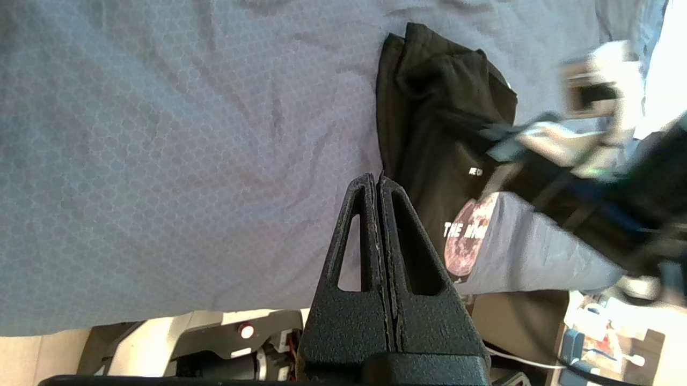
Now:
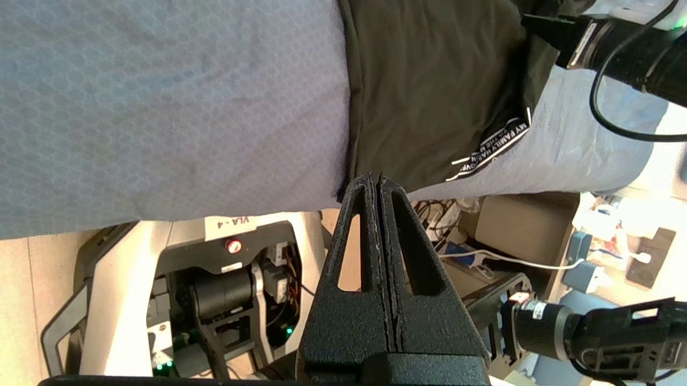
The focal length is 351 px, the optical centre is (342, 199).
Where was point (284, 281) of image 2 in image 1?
[286, 369]
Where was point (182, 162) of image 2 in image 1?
[257, 267]
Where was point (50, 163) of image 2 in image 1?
[169, 268]
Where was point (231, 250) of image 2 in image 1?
[243, 334]
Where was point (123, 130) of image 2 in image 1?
[223, 244]
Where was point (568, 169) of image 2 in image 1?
[557, 271]
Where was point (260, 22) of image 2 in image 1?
[327, 166]
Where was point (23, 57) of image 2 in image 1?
[176, 195]
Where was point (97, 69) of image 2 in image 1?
[217, 201]
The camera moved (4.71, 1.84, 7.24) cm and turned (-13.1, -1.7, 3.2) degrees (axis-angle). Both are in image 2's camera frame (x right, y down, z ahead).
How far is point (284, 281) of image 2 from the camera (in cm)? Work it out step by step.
Match in image 1: (286, 369)
Lens distortion: small
Corrected for the turn = (286, 369) rotated by (13.1, 1.7, -3.2) degrees = (307, 280)
Parallax in x = 307 - 284 = 23 px
Pixels from centre = 307 - 342 = -35 px
Depth = (focal length * move right - pixels from centre * move ahead) / parallax = (351 * 4.71 - (-35) * 7.24) / 23 = (1653.21 - (-253.4)) / 23 = 1906.61 / 23 = 82.9 cm
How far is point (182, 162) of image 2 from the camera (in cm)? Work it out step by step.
Match in image 1: (257, 267)
Lens distortion: small
Corrected for the turn = (257, 267) rotated by (13.1, 1.7, -3.2) degrees = (271, 190)
Parallax in x = 271 - 182 = 89 px
Pixels from centre = 271 - 342 = -71 px
Depth = (focal length * move right - pixels from centre * move ahead) / parallax = (351 * 4.71 - (-71) * 7.24) / 89 = (1653.21 - (-514.04)) / 89 = 2167.25 / 89 = 24.4 cm
